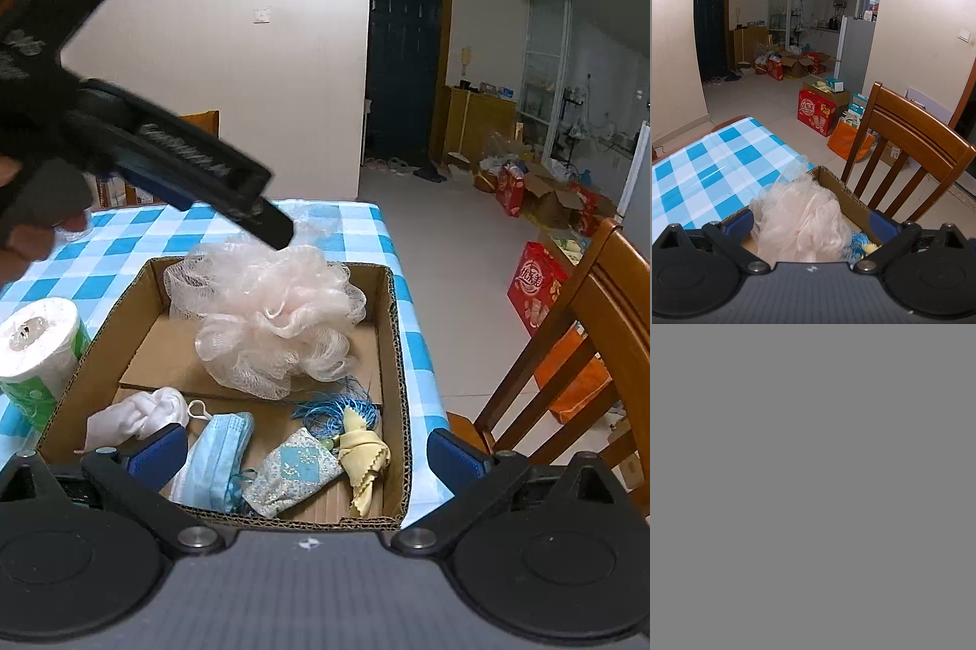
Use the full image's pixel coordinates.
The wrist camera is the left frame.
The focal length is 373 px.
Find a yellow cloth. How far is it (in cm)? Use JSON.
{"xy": [365, 450], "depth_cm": 24.8}
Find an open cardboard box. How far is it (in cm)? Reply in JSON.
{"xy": [394, 350], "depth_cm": 28.2}
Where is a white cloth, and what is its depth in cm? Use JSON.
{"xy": [141, 414], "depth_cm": 27.0}
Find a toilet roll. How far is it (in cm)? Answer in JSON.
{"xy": [34, 350], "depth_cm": 24.0}
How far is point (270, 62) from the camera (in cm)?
154.8
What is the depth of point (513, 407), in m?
1.23
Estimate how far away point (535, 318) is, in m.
1.49
